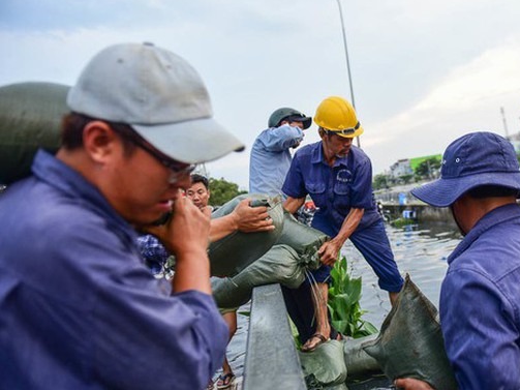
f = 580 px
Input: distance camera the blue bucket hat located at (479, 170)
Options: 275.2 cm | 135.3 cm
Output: 135.3 cm
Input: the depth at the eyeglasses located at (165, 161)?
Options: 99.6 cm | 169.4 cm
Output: 99.6 cm
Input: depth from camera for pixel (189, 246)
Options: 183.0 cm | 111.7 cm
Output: 111.7 cm
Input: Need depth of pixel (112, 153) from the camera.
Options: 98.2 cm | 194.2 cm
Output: 98.2 cm
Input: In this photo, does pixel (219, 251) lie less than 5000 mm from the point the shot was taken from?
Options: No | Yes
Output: Yes
